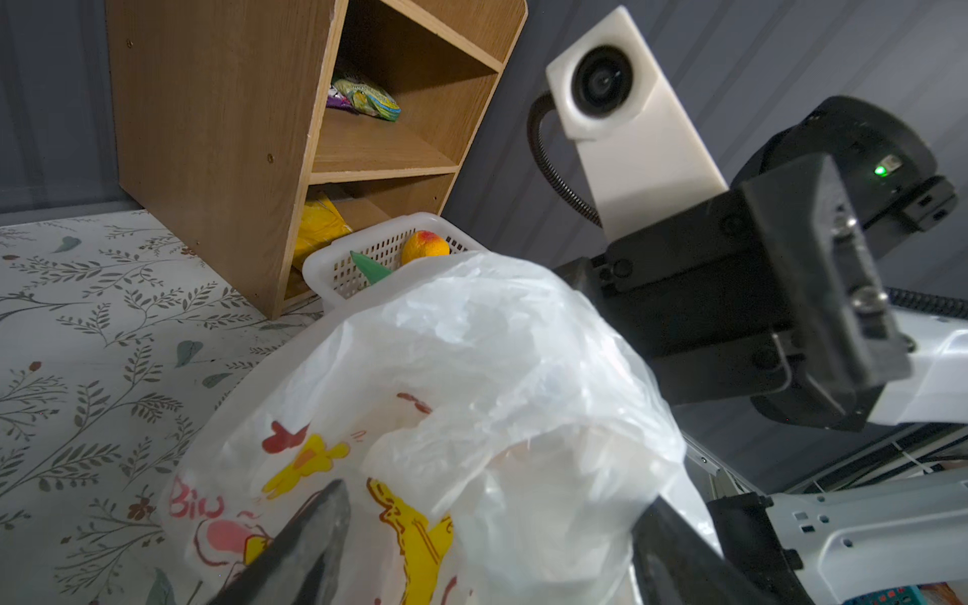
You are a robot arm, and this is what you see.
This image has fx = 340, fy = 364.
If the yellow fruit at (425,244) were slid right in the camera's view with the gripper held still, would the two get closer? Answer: yes
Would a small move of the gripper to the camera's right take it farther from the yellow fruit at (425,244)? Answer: yes
